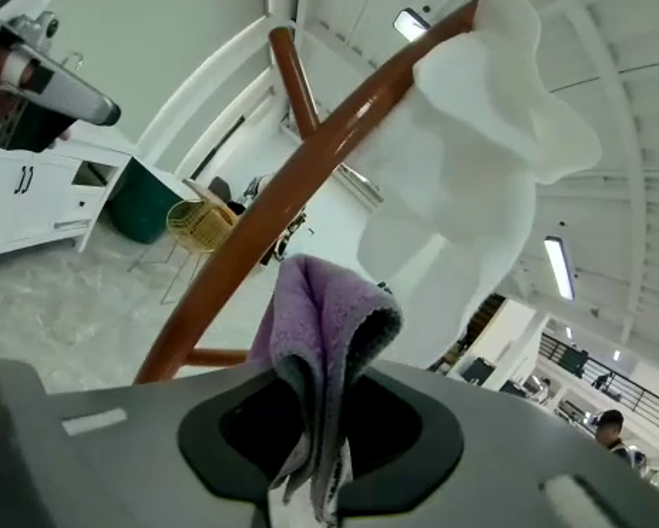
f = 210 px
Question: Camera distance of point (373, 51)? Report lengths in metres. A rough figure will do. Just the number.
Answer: 1.57

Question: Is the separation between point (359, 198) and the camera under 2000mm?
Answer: No.

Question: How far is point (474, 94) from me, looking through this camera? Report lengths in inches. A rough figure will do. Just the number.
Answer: 5

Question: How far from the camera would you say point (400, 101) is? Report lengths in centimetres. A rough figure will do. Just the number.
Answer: 14

